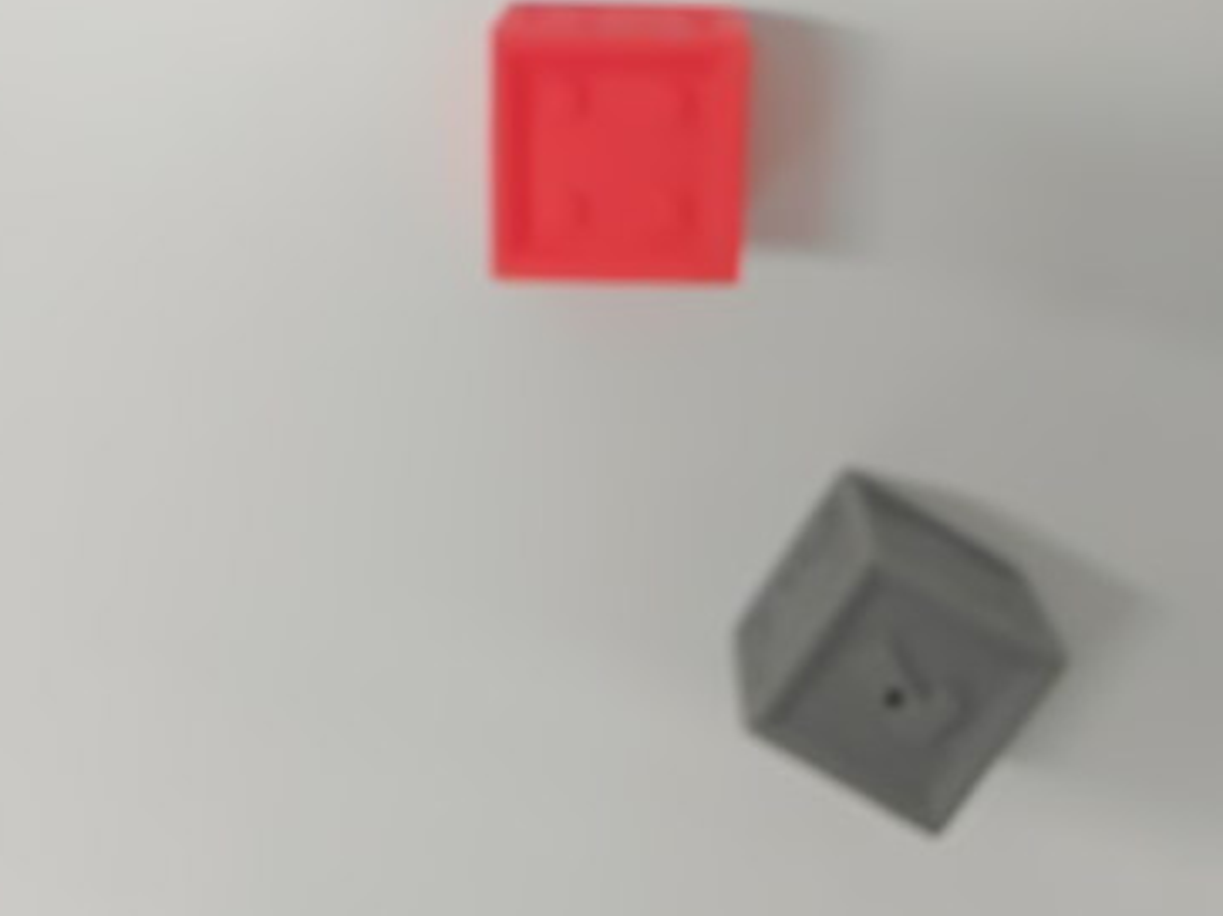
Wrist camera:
Determine the physical width of the grey cube near (901, 648). Measure in inches. No need to be exact. Answer: The real-world width of the grey cube near (901, 648) is close to 3 inches.
